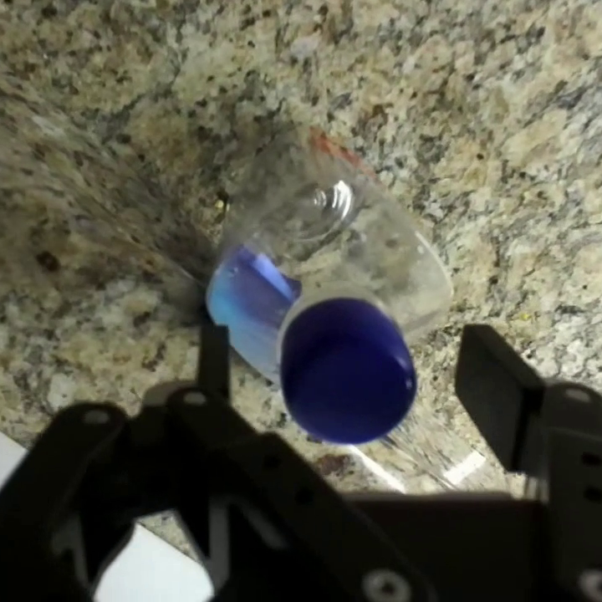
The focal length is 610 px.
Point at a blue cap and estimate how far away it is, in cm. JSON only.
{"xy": [348, 374], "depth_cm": 13.3}
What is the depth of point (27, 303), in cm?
20.0
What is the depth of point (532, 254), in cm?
30.6
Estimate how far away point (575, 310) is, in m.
0.32
